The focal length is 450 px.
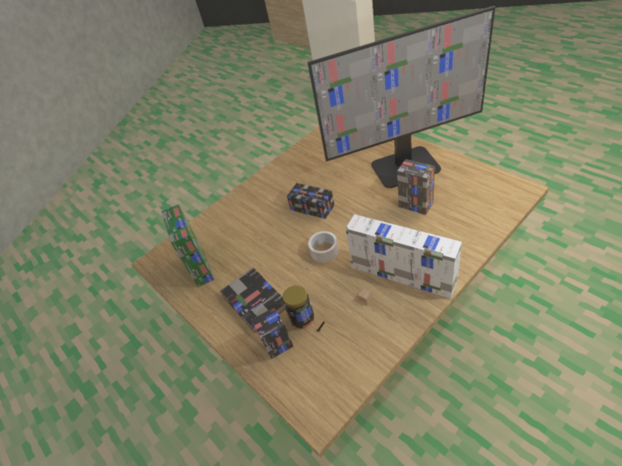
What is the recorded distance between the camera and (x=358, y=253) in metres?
1.308

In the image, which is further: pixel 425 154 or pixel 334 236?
pixel 425 154

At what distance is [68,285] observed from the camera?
2421 mm

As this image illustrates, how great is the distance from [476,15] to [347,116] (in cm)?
47.1

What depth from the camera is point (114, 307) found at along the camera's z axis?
7.418 ft

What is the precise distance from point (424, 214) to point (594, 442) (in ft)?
3.148

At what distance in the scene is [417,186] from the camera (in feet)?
4.603

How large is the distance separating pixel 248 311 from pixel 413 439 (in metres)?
0.809

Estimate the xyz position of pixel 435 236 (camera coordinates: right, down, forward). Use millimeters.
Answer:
(330, 9, 1176)

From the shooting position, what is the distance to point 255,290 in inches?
53.38

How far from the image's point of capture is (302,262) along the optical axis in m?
1.432

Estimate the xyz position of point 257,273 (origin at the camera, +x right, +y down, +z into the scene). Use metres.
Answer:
(-0.167, 0.128, 1.400)

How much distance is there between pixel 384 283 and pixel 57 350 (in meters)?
1.705

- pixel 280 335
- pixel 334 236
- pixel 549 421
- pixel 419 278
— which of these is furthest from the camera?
pixel 549 421

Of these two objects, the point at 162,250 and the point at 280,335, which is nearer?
the point at 280,335

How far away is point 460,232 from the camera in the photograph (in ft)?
4.604

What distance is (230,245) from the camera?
1.540 m

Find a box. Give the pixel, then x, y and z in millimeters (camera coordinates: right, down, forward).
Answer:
[404, 255], at (254, 60, 1208)

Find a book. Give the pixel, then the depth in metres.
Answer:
(252, 297), 1.342 metres
